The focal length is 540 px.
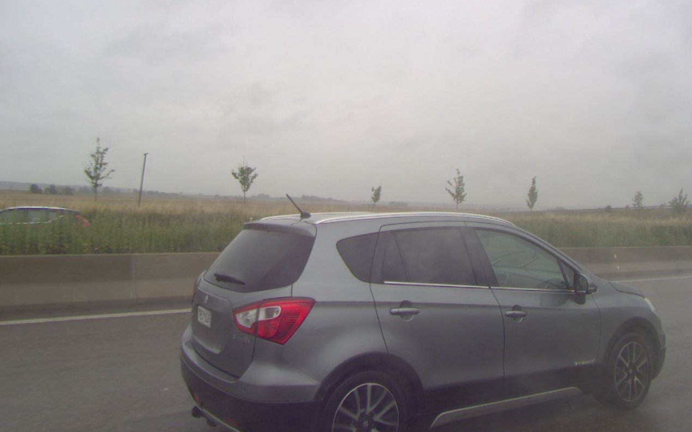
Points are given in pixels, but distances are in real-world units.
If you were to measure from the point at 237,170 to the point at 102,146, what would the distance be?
341 inches

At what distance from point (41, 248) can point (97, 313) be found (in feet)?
25.8

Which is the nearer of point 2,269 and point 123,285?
point 123,285

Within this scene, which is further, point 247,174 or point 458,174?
point 458,174

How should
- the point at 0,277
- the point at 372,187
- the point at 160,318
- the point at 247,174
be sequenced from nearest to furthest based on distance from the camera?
1. the point at 160,318
2. the point at 0,277
3. the point at 247,174
4. the point at 372,187

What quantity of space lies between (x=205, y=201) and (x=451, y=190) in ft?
74.8

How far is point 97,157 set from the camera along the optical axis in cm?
3166

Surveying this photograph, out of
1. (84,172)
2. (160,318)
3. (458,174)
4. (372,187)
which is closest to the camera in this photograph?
(160,318)

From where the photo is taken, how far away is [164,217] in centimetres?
1077

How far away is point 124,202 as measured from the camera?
99.6 feet

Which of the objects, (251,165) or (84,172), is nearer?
(84,172)

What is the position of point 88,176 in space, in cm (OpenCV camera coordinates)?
(-1525, -225, 3133)

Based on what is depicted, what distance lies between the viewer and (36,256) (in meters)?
8.74

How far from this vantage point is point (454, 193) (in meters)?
46.8

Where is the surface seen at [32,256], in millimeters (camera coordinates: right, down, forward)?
(-5215, 641, 8796)

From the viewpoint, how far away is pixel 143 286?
9.15ft

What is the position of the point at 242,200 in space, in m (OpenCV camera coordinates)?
(-7.13, -1.04, 36.68)

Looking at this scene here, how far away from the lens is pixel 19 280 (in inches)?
345

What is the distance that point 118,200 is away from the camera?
30.5 meters

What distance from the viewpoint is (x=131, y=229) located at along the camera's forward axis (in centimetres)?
1026

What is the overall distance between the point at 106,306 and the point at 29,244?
7.85 metres

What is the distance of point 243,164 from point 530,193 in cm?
2912

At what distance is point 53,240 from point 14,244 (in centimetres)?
59
